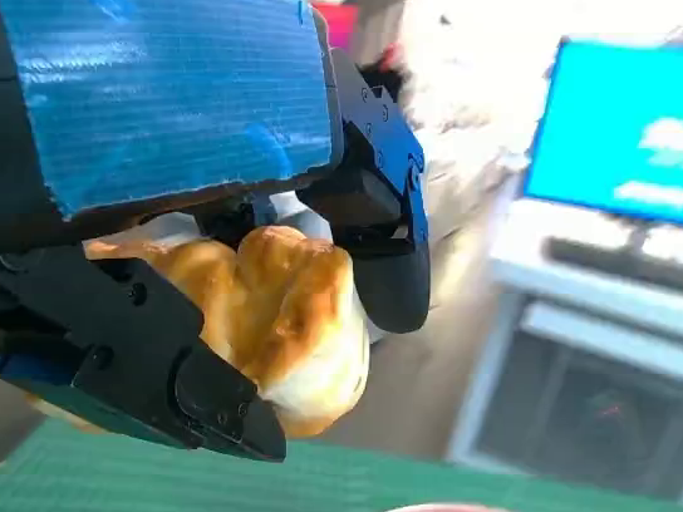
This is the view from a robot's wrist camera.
Operator: Given 19 inches, is the surface at <112, 458> nearer the camera than that?
Robot: yes
Operator: The surface at <177, 506> or the surface at <620, 294>: which one is farther away from the camera?
Robot: the surface at <620, 294>
Operator: How big is the depth gap between the surface at <565, 97> and the surface at <129, 446>?
Robot: 24.3 inches
Operator: How far does the surface at <197, 487> lie from the point of view of this shot?
Robot: 13.9 inches
